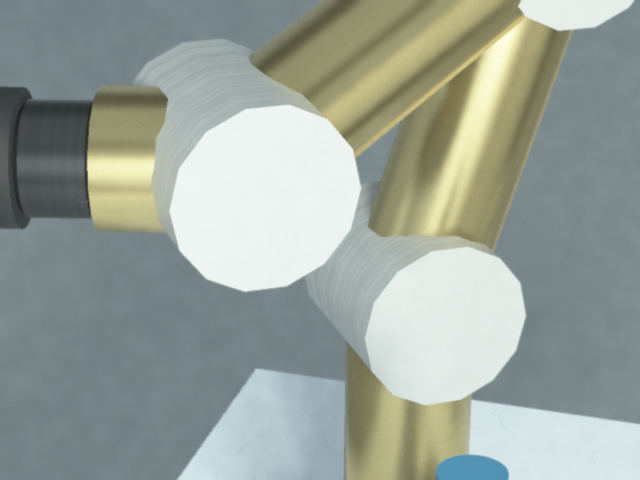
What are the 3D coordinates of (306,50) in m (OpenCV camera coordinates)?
(-0.007, -0.098, 1.124)

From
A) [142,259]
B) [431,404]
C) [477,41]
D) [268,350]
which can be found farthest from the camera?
[142,259]

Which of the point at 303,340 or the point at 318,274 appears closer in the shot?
the point at 318,274

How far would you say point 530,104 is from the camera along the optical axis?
1236mm

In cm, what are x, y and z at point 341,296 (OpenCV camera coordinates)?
(1.3, 3.3, 127.1)

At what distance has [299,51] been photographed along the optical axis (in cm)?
112.3

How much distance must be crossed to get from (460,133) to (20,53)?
4.052 meters

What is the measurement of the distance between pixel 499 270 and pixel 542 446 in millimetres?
311

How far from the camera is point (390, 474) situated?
51.48 inches

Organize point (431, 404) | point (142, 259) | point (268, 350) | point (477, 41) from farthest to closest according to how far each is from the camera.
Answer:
point (142, 259)
point (268, 350)
point (431, 404)
point (477, 41)

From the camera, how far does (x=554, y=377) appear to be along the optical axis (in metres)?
3.663

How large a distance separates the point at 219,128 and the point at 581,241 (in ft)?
10.434

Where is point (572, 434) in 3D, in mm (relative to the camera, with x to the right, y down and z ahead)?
(180, 139, 1544)

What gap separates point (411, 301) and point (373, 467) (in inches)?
5.07

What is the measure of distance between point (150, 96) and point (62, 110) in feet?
0.153

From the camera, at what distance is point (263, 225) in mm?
1088

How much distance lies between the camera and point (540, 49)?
4.009 ft

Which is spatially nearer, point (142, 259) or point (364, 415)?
point (364, 415)

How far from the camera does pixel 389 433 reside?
129.7 centimetres

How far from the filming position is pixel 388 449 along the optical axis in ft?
4.269

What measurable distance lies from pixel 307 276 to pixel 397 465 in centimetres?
12.8

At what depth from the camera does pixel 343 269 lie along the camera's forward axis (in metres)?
1.272
